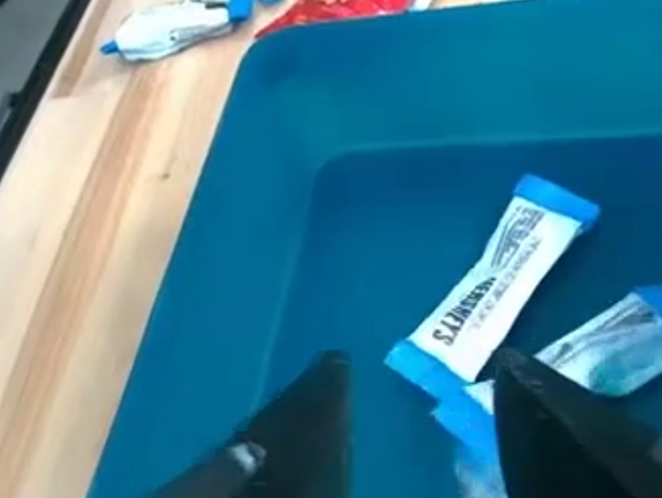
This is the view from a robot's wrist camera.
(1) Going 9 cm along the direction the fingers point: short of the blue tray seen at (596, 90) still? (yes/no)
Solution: yes
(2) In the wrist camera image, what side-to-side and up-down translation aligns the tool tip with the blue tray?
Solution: 7.5 cm to the right; 3.2 cm up
